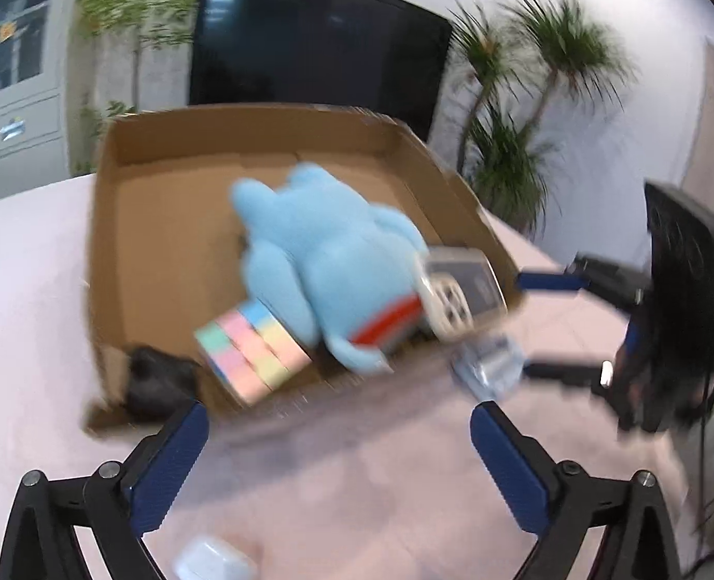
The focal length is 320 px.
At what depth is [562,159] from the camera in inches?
56.73

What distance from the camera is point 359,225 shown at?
269mm

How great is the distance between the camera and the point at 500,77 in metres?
1.157

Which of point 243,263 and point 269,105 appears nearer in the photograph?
point 243,263

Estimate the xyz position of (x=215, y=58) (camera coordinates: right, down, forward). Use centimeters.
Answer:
(-45.6, -78.7, 78.4)

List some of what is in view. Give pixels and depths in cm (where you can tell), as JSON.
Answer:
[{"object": "pink table", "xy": [365, 505], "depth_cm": 19.3}, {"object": "small white case", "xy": [215, 571]}, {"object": "cardboard box", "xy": [106, 251]}]

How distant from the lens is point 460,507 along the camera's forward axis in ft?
0.658

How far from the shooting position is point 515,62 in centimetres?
113.9

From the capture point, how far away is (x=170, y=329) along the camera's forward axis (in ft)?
0.782

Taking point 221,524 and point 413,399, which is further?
point 413,399

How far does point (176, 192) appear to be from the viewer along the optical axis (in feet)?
1.034

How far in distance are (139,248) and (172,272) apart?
1.95 inches

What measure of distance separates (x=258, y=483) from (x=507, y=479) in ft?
0.594

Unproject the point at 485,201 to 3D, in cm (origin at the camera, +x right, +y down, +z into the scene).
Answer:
(63.9, -44.1, 145.2)

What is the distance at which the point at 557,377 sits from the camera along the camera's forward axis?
14.9 centimetres

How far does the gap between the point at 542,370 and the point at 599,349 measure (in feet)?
1.317

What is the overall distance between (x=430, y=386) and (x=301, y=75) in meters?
1.157

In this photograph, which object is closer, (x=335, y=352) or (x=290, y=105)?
(x=335, y=352)
